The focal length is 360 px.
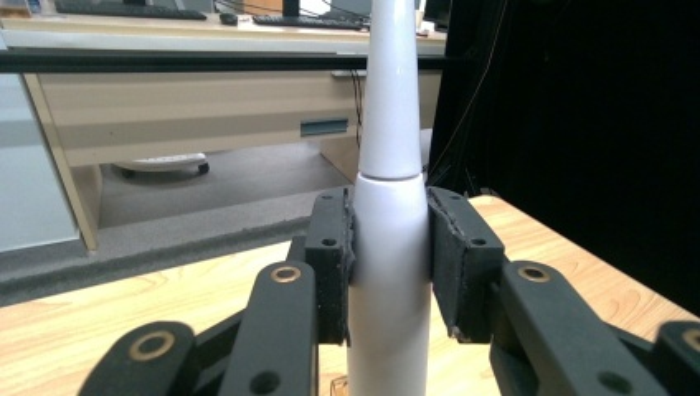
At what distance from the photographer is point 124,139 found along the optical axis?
112.7 cm

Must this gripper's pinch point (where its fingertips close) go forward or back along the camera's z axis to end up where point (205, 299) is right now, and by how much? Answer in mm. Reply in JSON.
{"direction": "forward", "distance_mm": 236}

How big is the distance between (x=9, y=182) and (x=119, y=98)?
378 mm

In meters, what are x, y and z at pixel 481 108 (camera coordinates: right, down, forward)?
(0.465, -0.322, 1.272)

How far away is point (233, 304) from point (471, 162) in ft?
4.02

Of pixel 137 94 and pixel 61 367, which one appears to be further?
pixel 137 94

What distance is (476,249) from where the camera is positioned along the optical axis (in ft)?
0.25

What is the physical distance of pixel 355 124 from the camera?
1.52m

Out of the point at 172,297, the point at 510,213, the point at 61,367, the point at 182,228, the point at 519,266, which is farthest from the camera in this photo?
the point at 182,228

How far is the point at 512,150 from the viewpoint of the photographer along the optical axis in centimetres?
132.0

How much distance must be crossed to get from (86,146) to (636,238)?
162.5cm

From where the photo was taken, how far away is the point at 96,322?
0.32 m

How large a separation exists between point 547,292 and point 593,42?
123.1 cm

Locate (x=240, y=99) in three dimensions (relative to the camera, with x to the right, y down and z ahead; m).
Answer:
(-0.382, -0.342, 1.241)

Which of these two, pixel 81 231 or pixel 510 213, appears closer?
pixel 510 213

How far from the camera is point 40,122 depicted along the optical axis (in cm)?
98.6

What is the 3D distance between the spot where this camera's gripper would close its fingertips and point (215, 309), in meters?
0.28

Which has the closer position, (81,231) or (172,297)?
(172,297)

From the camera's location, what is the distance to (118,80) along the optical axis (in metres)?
1.04

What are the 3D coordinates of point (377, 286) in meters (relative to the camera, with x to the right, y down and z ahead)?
(0.007, 0.023, 0.095)

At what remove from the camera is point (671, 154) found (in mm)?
881

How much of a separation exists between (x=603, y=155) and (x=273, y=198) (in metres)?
1.22

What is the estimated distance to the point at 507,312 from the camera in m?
0.07

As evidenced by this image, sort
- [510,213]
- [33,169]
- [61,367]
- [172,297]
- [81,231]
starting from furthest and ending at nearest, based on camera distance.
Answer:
1. [81,231]
2. [33,169]
3. [510,213]
4. [172,297]
5. [61,367]

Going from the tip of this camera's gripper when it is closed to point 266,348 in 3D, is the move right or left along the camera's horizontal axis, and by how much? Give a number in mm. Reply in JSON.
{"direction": "left", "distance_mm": 22}

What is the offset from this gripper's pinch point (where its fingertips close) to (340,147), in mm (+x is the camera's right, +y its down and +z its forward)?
(-58, -268, 1734)

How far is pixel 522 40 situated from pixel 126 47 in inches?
47.52
